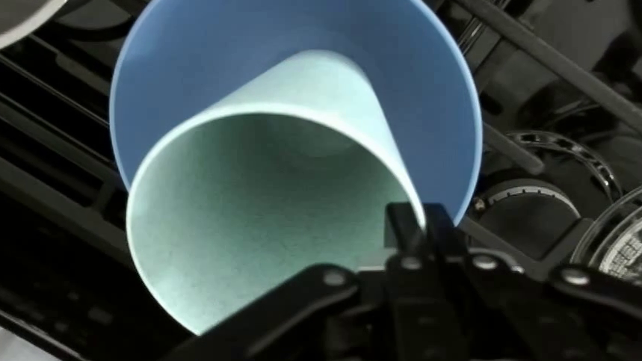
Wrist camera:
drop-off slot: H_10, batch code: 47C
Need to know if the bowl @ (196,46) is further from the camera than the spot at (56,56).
no
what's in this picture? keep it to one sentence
a black gripper is at a pale green cup that's lying in a round blue dish, with dark racks and some metal things around them.
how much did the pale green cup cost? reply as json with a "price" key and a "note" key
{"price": null, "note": "can't tell from the photo"}
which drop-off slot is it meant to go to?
slot H_10
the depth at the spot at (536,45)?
280 millimeters
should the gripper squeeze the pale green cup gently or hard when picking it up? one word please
gently
